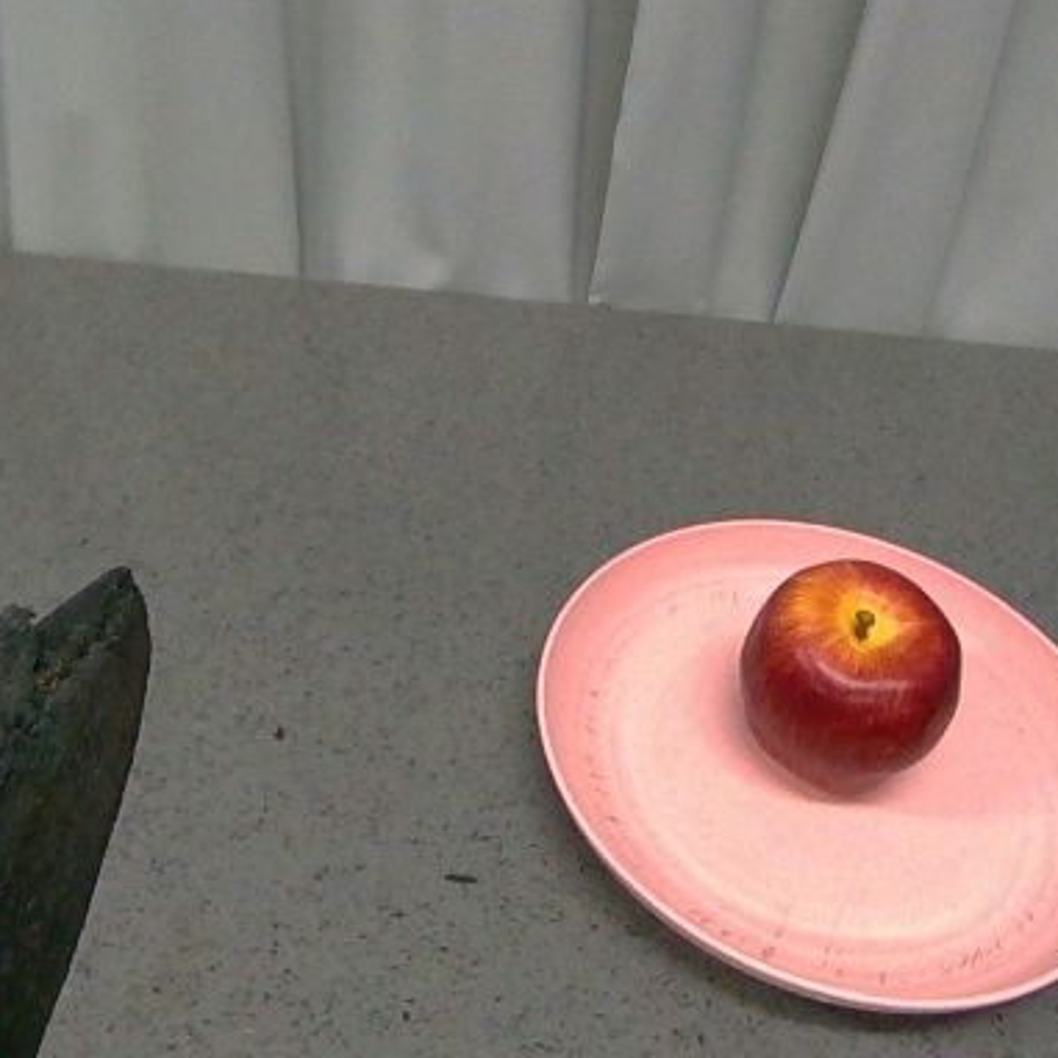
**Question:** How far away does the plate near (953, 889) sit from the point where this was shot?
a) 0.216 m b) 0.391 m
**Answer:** b

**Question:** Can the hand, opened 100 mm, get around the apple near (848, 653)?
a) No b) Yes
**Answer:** b

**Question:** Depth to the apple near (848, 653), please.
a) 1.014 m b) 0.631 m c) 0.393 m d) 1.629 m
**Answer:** c

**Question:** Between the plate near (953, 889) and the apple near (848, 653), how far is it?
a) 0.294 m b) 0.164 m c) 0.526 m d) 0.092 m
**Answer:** d

